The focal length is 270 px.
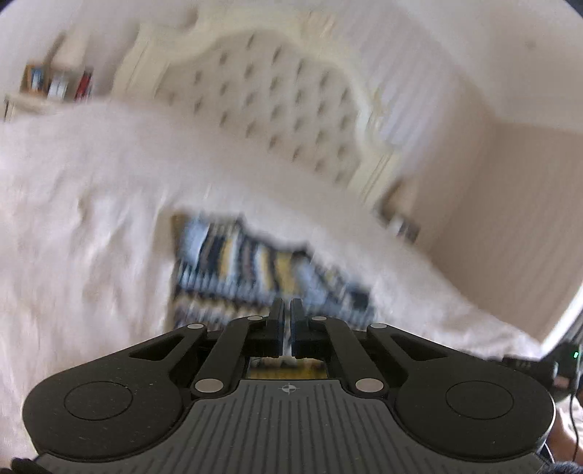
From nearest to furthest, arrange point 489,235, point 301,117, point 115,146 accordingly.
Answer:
point 115,146
point 301,117
point 489,235

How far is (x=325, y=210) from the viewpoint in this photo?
949 millimetres

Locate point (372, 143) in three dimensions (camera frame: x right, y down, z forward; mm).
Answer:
(499, -593, 1455)

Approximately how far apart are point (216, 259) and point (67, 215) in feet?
0.822

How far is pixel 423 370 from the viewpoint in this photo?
62 mm

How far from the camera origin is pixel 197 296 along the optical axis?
331mm

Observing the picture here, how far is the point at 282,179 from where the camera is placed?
3.291 feet

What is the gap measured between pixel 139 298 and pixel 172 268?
82mm

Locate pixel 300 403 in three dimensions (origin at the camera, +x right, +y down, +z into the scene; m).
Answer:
(0.003, 0.037, 0.055)

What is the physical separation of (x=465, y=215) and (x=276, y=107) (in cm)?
163.2

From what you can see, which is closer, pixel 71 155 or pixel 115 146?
pixel 71 155

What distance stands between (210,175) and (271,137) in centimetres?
70.8

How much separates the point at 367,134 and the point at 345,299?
48.04 inches

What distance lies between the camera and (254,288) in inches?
16.05

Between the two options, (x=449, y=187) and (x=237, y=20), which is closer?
(x=237, y=20)

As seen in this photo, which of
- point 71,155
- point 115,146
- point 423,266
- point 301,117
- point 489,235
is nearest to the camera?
point 71,155

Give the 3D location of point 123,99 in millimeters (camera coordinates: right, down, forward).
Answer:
(-761, -676, 956)

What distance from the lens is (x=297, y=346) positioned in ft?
0.309

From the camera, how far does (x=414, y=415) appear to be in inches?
1.84

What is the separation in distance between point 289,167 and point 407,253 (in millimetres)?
626

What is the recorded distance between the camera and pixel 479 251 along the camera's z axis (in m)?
1.628

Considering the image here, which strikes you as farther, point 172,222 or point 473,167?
point 473,167

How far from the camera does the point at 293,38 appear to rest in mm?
1091
